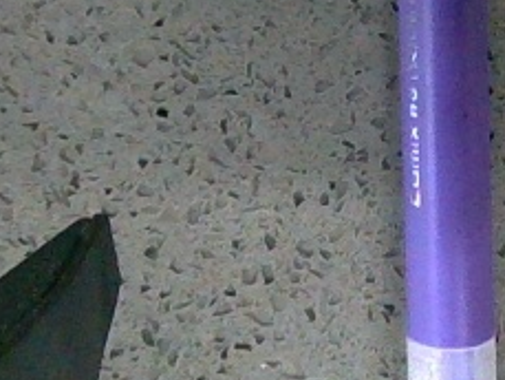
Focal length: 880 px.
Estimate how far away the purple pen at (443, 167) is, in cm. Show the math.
Real size: about 1.4 cm
Edges: (404, 168), (488, 166)
Size in the image = sqrt((488 - 404)^2 + (168 - 166)^2) = 84 px
Depth = focal length * real size / size in the image = 880 * 1.4 / 84 = 14.7 cm
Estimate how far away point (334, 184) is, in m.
0.160
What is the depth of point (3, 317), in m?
0.079
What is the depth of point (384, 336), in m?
0.158
